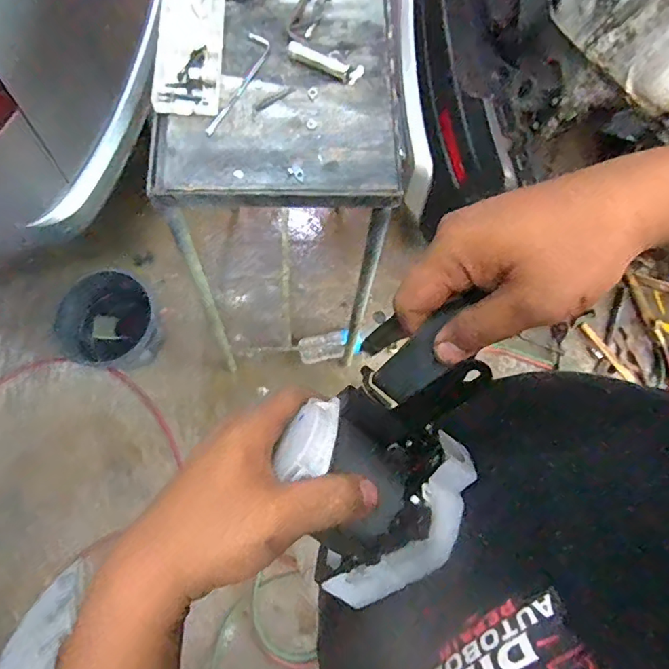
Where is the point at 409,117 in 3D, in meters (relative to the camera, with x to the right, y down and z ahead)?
(0.190, -0.561, 1.312)

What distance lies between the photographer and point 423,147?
131.1cm

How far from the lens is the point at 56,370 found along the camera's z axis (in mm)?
1399

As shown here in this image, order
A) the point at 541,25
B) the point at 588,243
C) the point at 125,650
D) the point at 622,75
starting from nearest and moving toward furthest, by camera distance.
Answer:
the point at 125,650
the point at 588,243
the point at 622,75
the point at 541,25

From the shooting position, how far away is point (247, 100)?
2.195ft

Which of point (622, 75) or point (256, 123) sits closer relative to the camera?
point (256, 123)

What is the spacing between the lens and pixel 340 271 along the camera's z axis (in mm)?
1564

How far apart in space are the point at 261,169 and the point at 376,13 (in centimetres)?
31.2

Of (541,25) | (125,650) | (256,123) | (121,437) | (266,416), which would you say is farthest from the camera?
(121,437)

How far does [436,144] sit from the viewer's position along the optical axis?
1285 millimetres

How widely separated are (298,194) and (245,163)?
8.2 centimetres

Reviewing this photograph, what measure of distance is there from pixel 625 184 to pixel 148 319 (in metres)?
1.296

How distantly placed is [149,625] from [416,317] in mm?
215

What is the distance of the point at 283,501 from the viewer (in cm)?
24.3

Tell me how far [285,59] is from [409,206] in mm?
747

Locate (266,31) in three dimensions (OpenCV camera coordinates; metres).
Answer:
(-0.097, -0.429, 0.704)

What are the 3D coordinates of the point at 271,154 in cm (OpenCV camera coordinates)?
(-8.4, -23.7, 65.4)

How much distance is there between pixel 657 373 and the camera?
1.582 metres

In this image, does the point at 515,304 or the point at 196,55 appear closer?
the point at 515,304

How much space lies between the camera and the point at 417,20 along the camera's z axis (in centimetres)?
125.1

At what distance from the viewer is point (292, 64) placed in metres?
0.695

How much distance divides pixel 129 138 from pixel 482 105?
0.893m

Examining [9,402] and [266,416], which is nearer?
[266,416]
